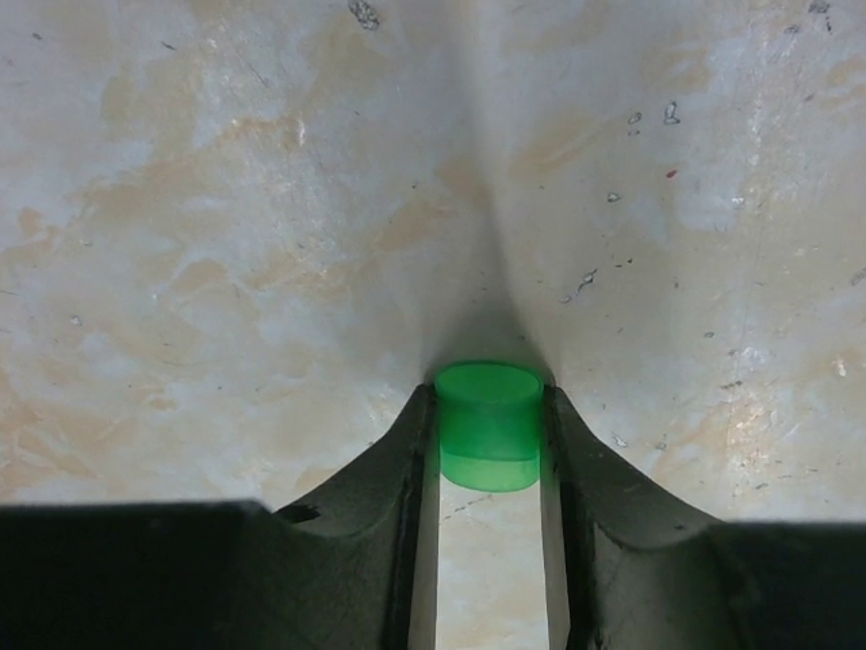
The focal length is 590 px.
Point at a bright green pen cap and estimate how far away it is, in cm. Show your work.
Position in the image: (490, 423)
Edge pixels: (489, 360), (489, 492)
Span in the image = 492 - 360 = 132 px
True span ~ 3.2 cm
Distance from the camera = focal length * true span / span in the image = 590 * 3.2 / 132 = 14.3 cm
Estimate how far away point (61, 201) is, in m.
0.122
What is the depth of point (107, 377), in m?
0.151
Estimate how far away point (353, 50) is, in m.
0.104
